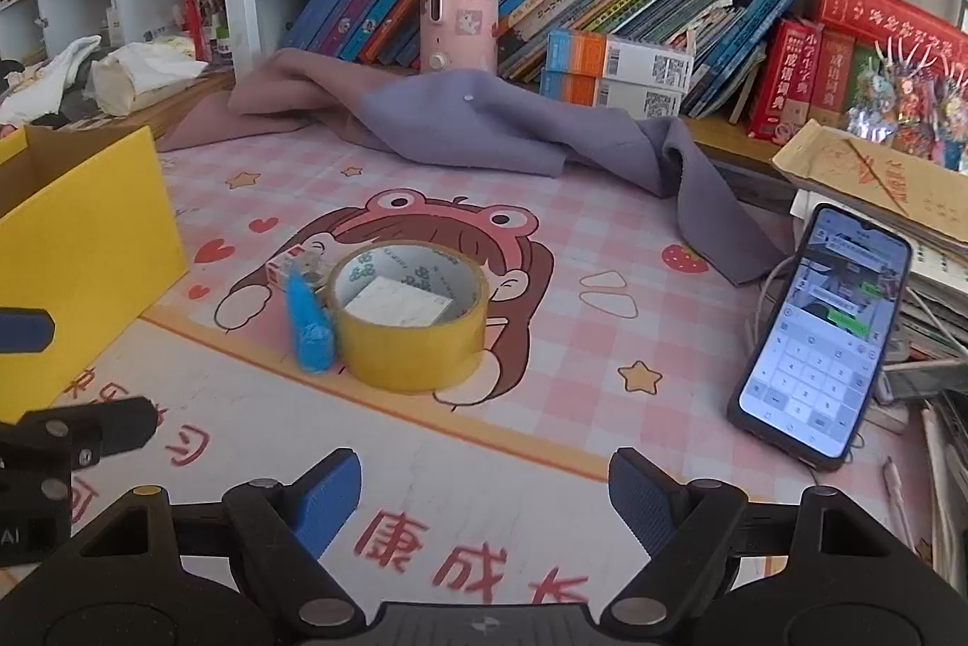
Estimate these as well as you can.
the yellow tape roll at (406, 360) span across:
7.8cm
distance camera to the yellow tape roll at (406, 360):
26.1cm
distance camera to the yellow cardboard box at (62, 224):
23.5cm
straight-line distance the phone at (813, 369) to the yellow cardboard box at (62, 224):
43.6cm
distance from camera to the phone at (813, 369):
25.2cm
